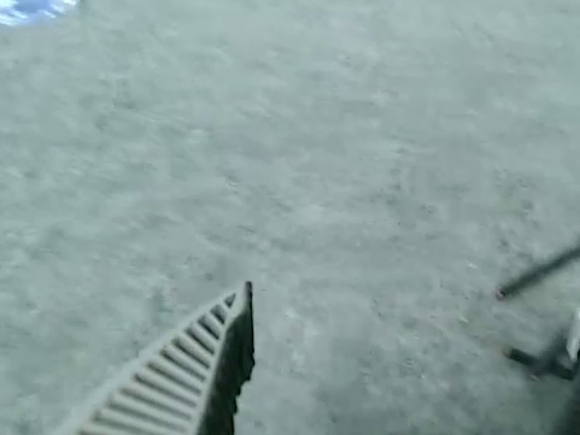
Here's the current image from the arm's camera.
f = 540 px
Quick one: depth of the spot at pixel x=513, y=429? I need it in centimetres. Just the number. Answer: 18.6
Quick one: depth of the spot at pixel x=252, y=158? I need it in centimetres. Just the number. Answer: 26.5
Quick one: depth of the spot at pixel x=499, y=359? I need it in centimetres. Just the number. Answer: 20.1
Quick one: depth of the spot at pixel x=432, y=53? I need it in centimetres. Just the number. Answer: 30.2
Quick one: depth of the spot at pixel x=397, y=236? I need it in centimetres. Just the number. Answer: 23.2
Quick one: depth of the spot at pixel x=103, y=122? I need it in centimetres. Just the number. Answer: 28.6
